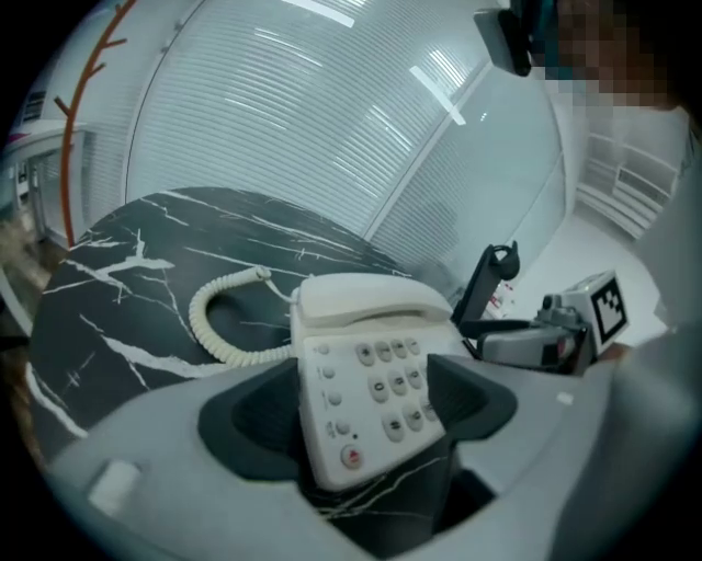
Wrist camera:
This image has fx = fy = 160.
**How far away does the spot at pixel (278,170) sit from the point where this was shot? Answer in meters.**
About 0.450m

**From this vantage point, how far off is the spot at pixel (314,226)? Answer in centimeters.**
About 47.3cm

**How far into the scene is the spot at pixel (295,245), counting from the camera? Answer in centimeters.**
About 33.1cm

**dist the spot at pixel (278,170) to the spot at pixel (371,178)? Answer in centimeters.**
About 32.8cm

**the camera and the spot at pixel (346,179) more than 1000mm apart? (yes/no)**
No

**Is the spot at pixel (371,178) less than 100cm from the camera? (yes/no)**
Yes

